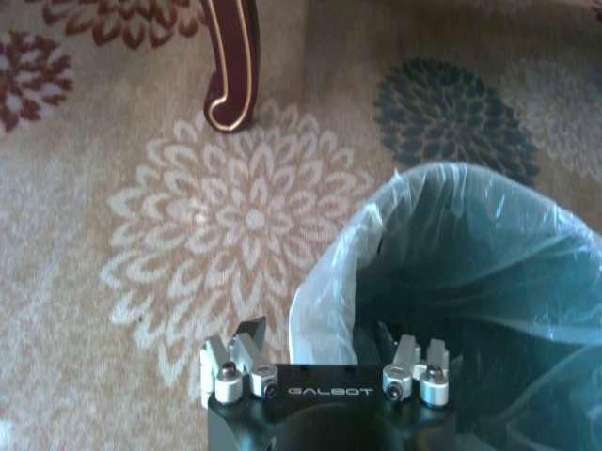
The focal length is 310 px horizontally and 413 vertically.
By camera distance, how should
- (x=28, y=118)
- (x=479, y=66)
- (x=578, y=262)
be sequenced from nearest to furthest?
(x=578, y=262) → (x=28, y=118) → (x=479, y=66)

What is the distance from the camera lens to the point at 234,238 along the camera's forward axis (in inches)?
20.85

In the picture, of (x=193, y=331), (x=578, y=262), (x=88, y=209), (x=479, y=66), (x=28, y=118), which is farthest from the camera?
(x=479, y=66)

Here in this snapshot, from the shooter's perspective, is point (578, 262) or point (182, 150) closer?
point (578, 262)

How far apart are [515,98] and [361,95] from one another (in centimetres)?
42.0

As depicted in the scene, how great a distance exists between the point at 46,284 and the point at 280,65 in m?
0.562

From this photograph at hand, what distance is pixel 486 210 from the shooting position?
27.2 cm

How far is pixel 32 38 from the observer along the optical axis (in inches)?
26.53

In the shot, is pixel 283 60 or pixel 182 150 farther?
pixel 283 60

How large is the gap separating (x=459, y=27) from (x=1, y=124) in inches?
44.12

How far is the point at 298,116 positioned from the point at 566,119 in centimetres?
68.9

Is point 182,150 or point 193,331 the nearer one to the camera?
point 193,331

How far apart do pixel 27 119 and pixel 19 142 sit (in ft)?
0.142

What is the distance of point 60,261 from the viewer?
474 mm

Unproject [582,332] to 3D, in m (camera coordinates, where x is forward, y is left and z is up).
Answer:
(0.256, -0.234, -0.067)

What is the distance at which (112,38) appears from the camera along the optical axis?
70.7cm

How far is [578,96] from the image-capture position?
2.712ft

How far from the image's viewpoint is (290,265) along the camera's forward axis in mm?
521

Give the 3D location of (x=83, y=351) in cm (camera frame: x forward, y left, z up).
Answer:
(42.6, 31.2, -13.2)

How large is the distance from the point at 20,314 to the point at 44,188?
0.572 feet

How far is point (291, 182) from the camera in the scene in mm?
592

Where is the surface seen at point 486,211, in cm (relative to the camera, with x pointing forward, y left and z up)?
(27.2, -16.2, 1.0)

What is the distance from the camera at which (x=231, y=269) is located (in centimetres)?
50.5
